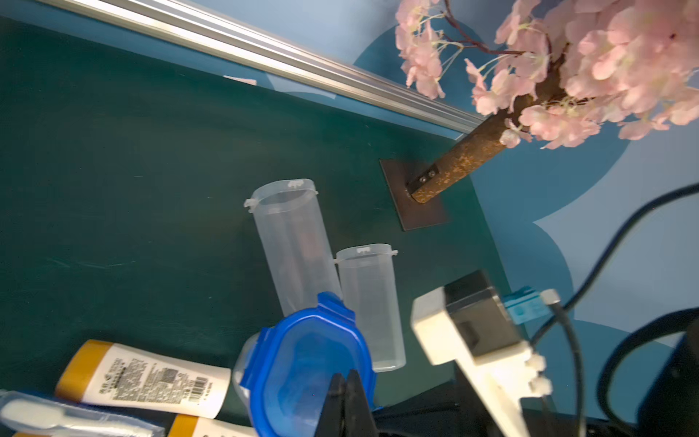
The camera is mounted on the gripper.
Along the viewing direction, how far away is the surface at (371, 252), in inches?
11.8in
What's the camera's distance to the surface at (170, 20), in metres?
0.269m
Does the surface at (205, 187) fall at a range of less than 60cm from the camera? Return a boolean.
True
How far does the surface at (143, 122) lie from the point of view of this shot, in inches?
11.2in
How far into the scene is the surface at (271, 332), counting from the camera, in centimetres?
15.7cm
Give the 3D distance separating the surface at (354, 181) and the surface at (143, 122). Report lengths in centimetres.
28.7cm
